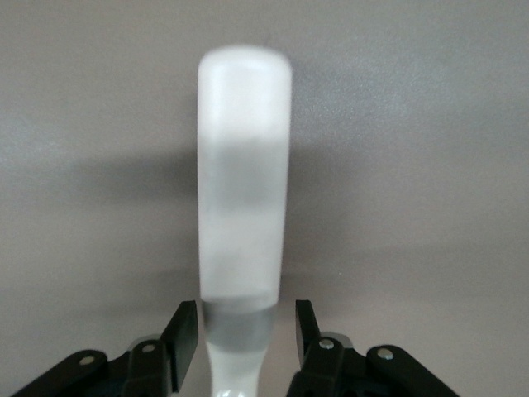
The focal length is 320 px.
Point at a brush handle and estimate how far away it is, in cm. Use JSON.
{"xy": [241, 191], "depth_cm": 13.4}
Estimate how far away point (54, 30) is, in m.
0.180
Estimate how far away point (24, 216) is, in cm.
20.2
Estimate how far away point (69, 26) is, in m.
0.179
